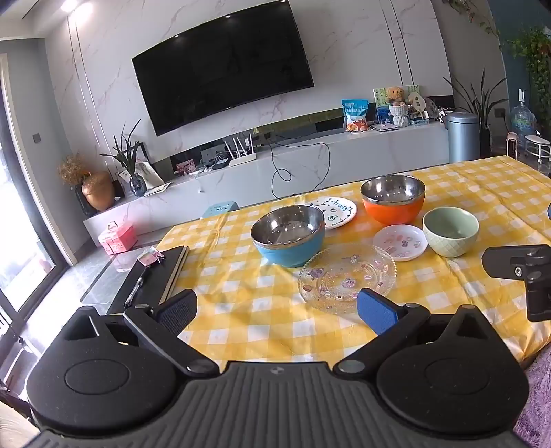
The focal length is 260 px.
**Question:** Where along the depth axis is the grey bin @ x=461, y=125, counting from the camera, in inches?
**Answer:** It's roughly 46.4 in from the lens.

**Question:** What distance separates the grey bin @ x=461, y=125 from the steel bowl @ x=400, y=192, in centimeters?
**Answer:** I'd say 129.9 cm.

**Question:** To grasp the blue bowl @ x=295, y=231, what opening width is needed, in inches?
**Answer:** I'd say 4.3 in.

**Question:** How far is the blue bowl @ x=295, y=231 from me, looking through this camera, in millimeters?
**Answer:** 438 mm from the camera.

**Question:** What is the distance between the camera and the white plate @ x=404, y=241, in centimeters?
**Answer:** Estimated at 38.9 cm.

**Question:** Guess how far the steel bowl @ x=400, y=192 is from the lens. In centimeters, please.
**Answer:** Roughly 44.7 cm from the viewpoint.

